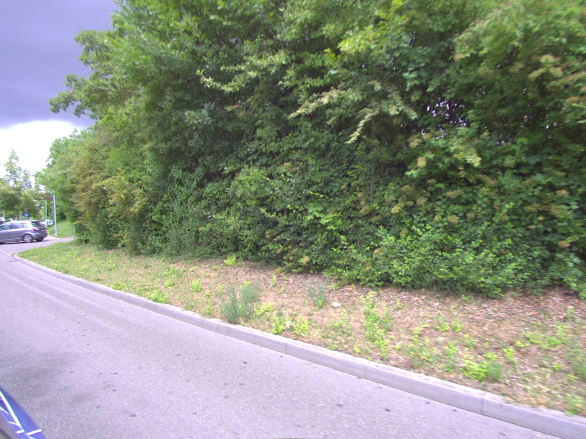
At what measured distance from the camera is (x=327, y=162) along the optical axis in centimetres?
608

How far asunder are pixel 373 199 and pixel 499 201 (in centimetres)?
177

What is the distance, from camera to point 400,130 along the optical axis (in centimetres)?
532

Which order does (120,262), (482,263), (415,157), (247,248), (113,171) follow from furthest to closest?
(113,171)
(120,262)
(247,248)
(415,157)
(482,263)

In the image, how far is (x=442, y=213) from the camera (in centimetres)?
489

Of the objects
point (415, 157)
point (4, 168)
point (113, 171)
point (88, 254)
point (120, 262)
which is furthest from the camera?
point (4, 168)

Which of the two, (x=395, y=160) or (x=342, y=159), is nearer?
(x=395, y=160)

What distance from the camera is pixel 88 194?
12778 mm

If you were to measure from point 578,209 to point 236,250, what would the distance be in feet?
21.5

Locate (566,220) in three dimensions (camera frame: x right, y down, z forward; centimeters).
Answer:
(314, 1, 419)

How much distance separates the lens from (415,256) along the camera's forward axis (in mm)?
5197

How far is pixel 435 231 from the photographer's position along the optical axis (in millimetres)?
4864

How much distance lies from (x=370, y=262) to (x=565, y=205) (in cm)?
246

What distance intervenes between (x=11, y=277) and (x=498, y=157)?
1192 centimetres

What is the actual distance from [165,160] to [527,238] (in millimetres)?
8456

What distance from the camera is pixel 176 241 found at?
972 cm

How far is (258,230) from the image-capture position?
7407 mm

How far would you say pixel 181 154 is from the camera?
11162 mm

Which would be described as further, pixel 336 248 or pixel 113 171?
pixel 113 171

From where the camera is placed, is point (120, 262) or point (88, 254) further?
point (88, 254)

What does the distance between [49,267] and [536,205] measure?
487 inches

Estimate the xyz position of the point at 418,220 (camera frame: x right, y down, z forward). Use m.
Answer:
(1.81, 0.01, 5.25)

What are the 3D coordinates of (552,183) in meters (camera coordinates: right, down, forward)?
(3.24, -0.44, 4.54)
